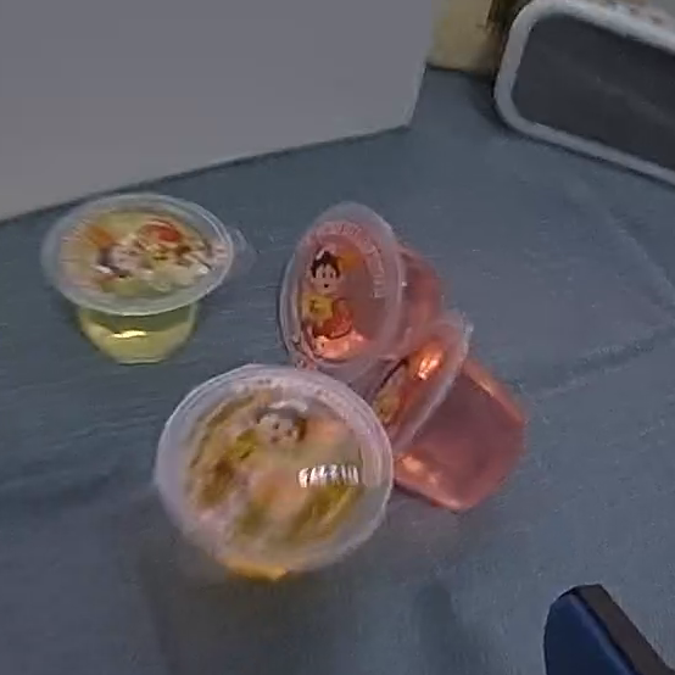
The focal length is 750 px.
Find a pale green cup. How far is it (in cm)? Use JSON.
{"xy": [139, 282], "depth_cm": 18.1}
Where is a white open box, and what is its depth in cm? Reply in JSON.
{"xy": [0, 44], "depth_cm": 18.8}
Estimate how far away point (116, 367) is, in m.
0.200
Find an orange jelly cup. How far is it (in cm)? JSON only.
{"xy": [274, 470], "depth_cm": 14.8}
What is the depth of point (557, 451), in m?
0.195
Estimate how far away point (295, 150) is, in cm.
27.8
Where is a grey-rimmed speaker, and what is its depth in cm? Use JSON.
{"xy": [640, 98], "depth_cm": 27.7}
